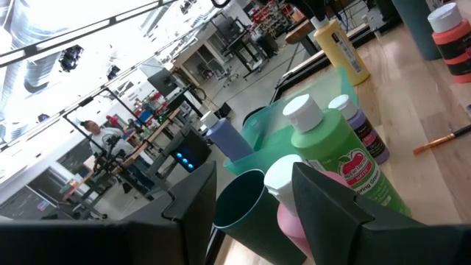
**Suppose the red bottle at (450, 26) moved straight down the image without any sideways drift. Would it end up in the right half of the frame?**
Yes

**If the gripper were lined up over the green bottle at (326, 142) but meant to reach the dark cup at (246, 203), which way should it shift in the image, right or left?**
Left

**A rope from the camera is just long enough to reach the pink bottle at (277, 181). Would it reach the dark cup at (246, 203) too?**
No

**An arm moving in from the image's left side grabs the first object it reaches horizontally. Which is it, the green bottle at (326, 142) or the dark cup at (246, 203)?**
The dark cup

**Rejecting the object shown higher in the frame, which of the green bottle at (326, 142) or the dark cup at (246, 203) would be chosen?**
The dark cup

**To stack the pink bottle at (277, 181) on top of the red bottle at (450, 26), which way across the picture must the pink bottle at (277, 181) be moved, right or left?**
Right

